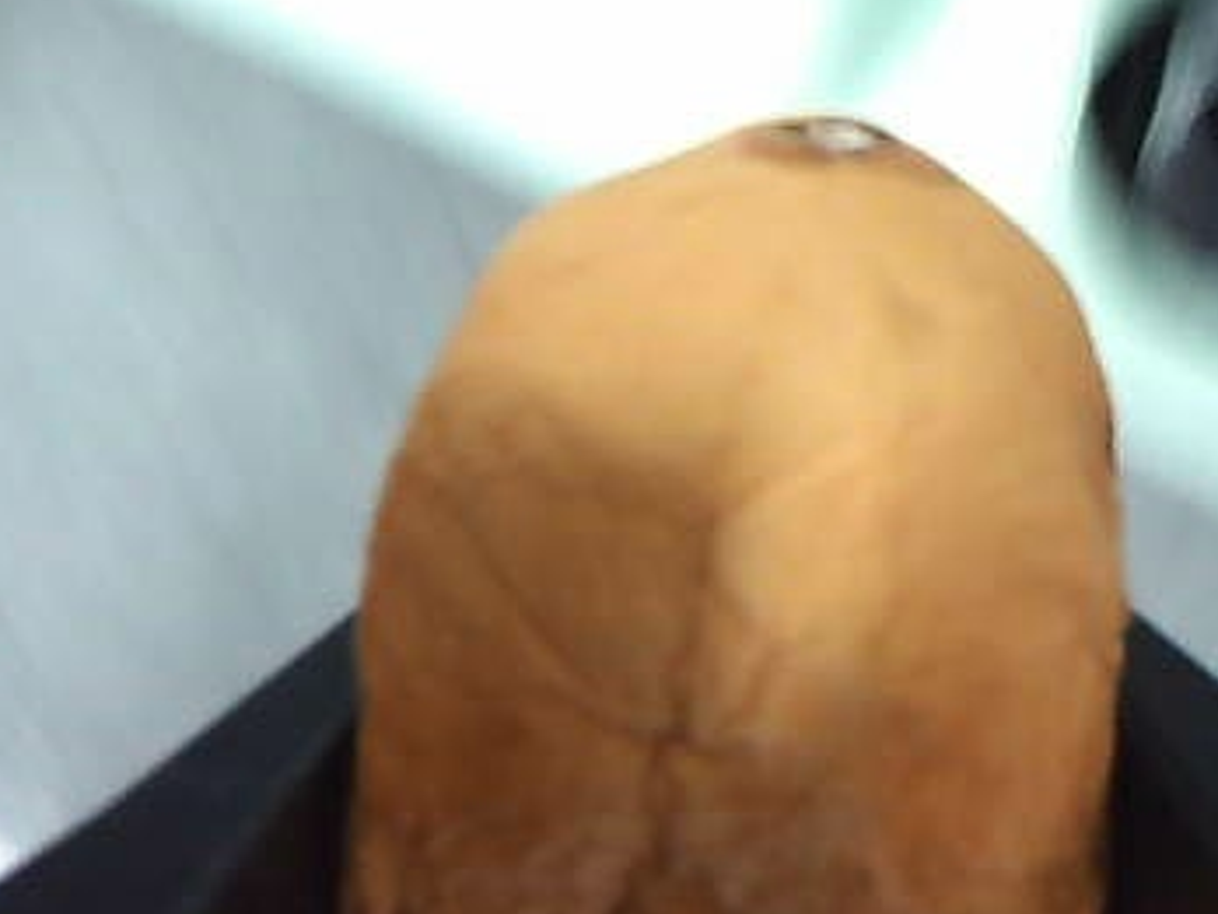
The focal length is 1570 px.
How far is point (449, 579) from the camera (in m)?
0.09
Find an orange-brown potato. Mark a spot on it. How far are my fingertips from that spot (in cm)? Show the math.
Where the fingertips would meet: pixel (726, 626), depth ≈ 12.3 cm
Orange-brown potato: pixel (743, 618), depth ≈ 8.4 cm
Forward = object depth - fingertip depth = 8.4 - 12.3 = -3.9 cm
Right of the fingertips ≈ 0.1 cm
Down from the fingertips ≈ -1.0 cm
Distance = √(forward² + right² + down²) = √((-3.9)² + 0.1² + (-1.0)²) = 4.0 cm
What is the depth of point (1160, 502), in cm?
27.6
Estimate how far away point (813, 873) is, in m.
0.08
